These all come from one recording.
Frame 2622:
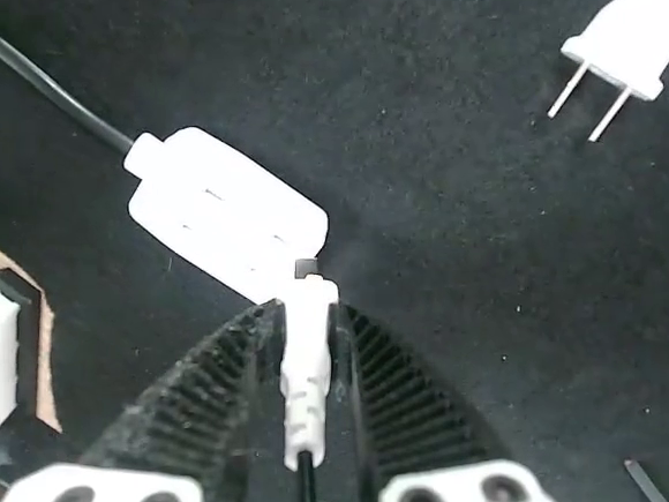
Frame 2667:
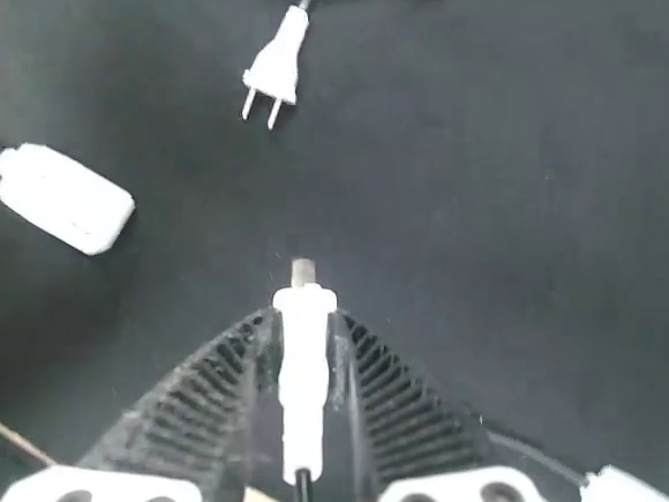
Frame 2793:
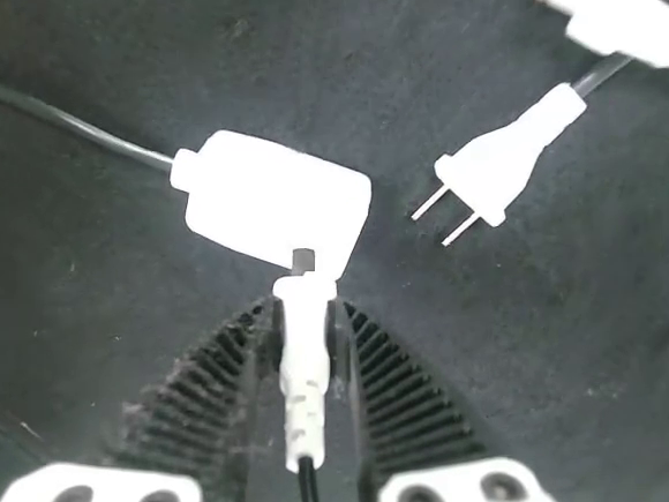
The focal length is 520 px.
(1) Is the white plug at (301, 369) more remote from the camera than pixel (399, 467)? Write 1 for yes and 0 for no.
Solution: 1
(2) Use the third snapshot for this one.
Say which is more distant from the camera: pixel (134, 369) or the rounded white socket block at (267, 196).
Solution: pixel (134, 369)
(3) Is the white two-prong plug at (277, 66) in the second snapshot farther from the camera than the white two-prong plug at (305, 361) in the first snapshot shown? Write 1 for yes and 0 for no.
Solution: 1
